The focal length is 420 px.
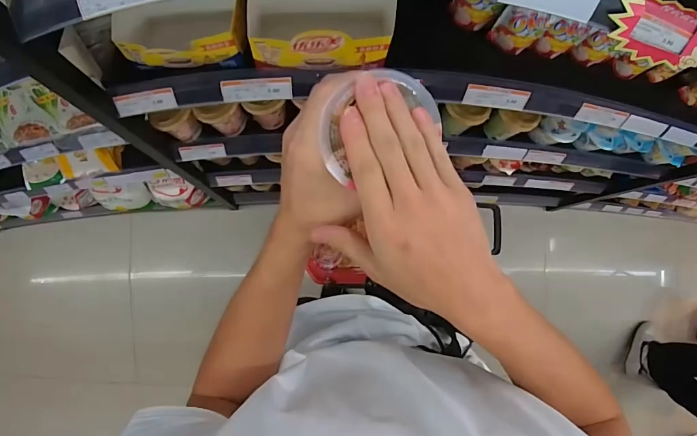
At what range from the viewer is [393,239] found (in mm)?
281

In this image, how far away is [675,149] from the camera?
2.342 ft

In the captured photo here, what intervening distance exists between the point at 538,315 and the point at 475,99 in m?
0.36

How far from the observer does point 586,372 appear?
1.063 feet

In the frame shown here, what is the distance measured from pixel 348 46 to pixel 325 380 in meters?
0.36

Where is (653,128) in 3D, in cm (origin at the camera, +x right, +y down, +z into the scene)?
(51.3, -18.2, 57.2)

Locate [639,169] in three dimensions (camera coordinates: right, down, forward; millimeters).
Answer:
(715, -155, 859)

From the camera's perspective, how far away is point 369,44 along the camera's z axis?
1.519ft

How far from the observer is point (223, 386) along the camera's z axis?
36.5cm

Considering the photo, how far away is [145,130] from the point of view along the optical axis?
0.68 meters

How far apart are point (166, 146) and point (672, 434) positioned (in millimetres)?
2130

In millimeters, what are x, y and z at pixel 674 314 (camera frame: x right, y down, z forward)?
(1407, 360, 1372)

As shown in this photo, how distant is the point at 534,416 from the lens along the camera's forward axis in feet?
0.92

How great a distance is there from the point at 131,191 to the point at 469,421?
113.2cm

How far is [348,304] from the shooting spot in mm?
560

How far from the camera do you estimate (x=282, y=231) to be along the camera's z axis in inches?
13.10
